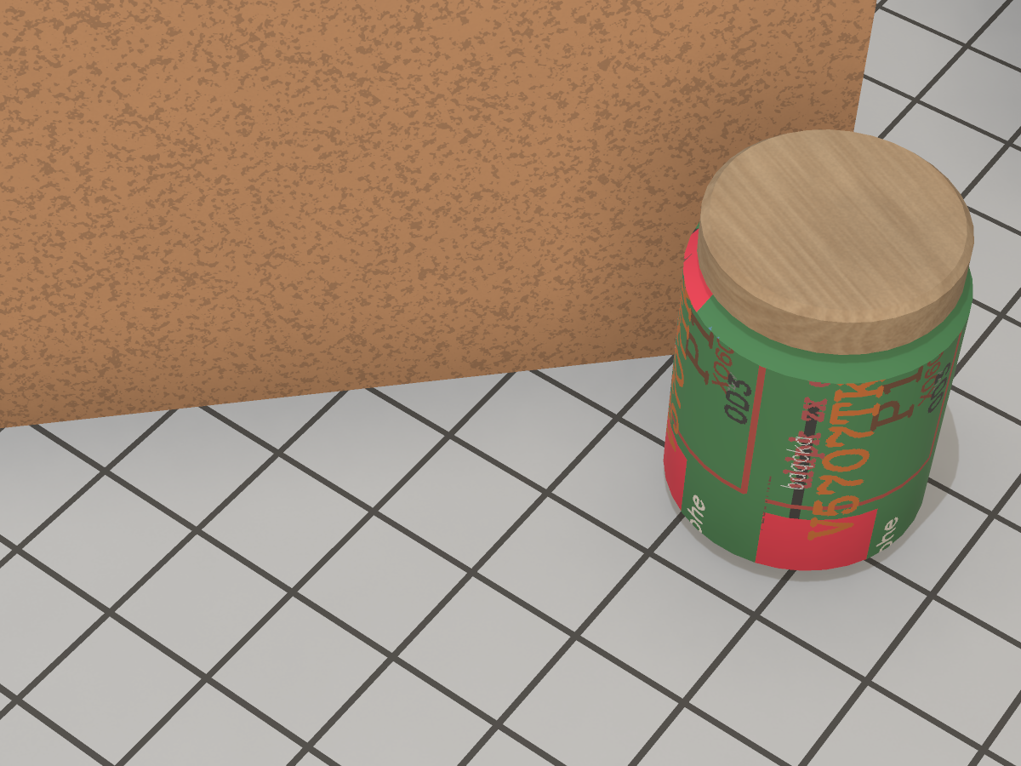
Operator: closer to camera: the surface at [285, 27] or the surface at [162, 413]?
Robot: The surface at [285, 27]
Operator: The jar seen at [816, 347] closer than the surface at [125, 352]?
Robot: Yes
Operator: Guess how far the surface at [850, 465] is from the lens. A rough figure will do.
Robot: 54 cm
Operator: The surface at [277, 281] is less than 100 cm from camera, true?
Robot: Yes
Operator: Looking at this photo, what's the depth of the surface at [99, 631]? A rough figure will do.
Robot: 56 cm
Operator: The jar seen at [816, 347] from the surface at [850, 465], distance? A rough figure will do.
Robot: 4 cm
Operator: Compute the norm of the vector from the surface at [99, 631] to the surface at [641, 480]. A rough figure will do.
Robot: 15 cm
Operator: Report the depth value at the surface at [641, 480]. A rough figure will do.
Robot: 60 cm
